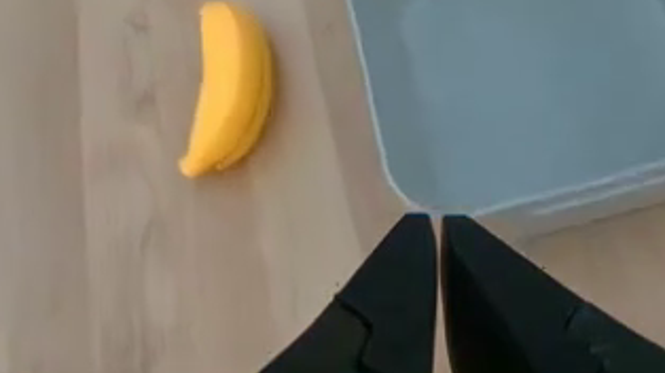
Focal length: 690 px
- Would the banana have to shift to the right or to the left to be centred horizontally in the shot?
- right
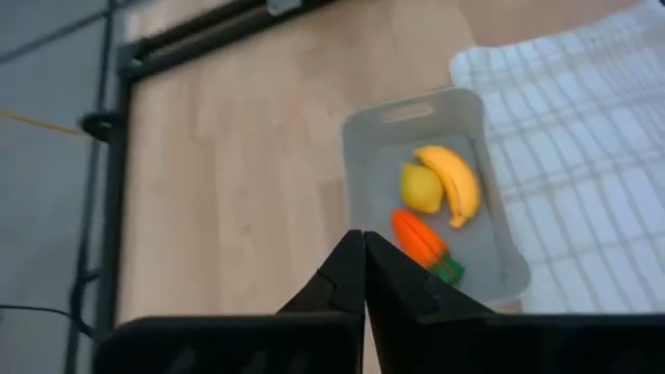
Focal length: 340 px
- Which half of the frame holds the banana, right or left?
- right
